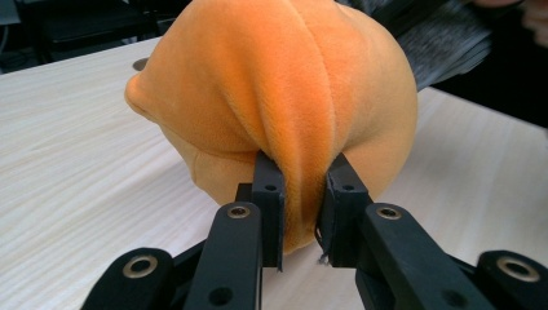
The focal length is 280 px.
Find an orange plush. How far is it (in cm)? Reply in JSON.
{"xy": [277, 76], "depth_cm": 7.6}
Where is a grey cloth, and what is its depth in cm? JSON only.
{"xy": [446, 43], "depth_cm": 19.5}
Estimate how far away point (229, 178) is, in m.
0.105
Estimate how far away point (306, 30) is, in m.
0.075
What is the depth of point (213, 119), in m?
0.092
